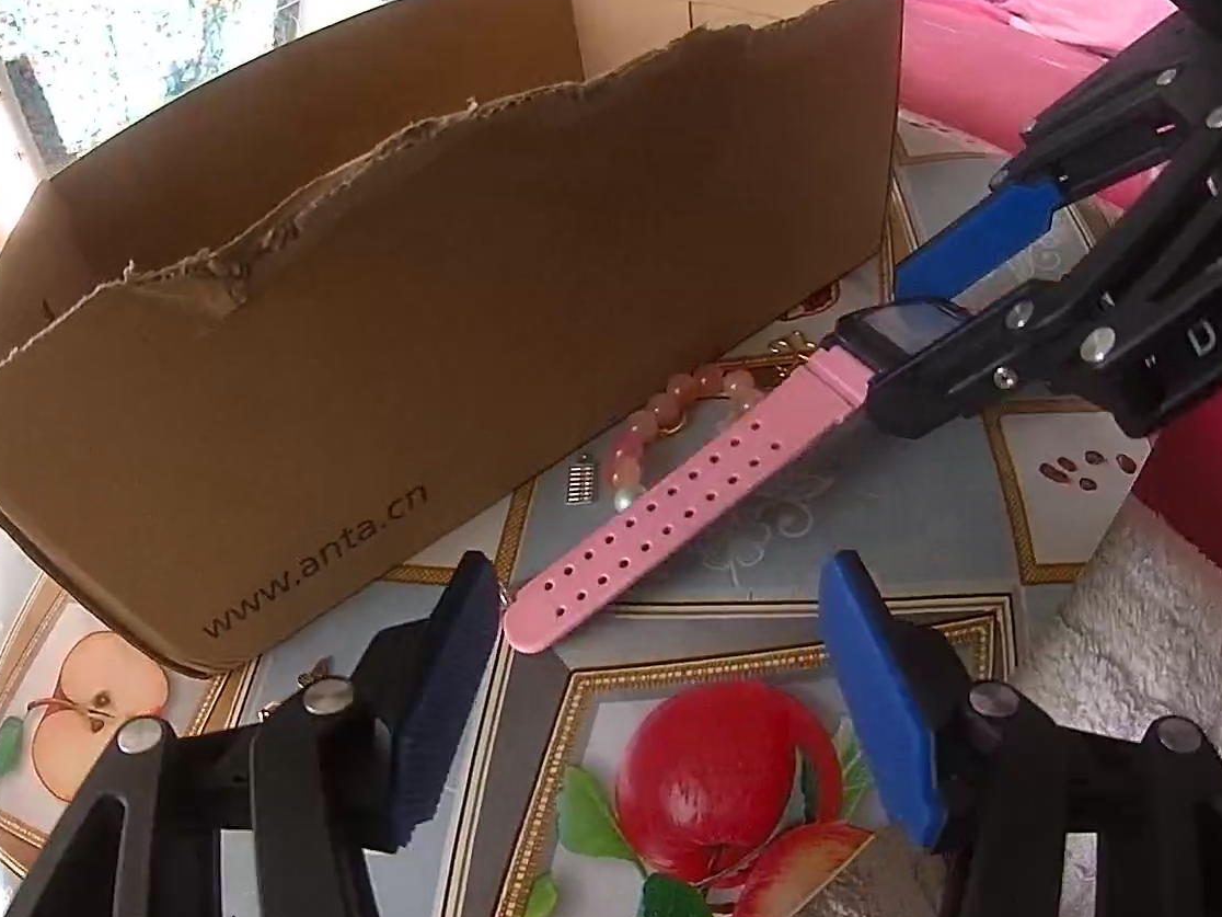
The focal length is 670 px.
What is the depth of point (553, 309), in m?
0.17
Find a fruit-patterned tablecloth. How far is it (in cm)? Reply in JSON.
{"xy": [869, 523], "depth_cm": 17.7}
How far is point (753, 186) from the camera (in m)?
0.19
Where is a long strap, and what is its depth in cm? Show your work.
Pixel: (682, 499)
Edge pixels: (508, 643), (862, 362)
Apparent size = √((862 - 508)² + (643 - 362)²) = 452 px
True size ≈ 11.7 cm
Distance from the camera = focal length × true size / apparent size = 670 × 11.7 / 452 = 17.3 cm
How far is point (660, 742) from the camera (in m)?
0.14
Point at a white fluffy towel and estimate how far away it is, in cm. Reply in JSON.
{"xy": [1198, 653], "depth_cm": 13.2}
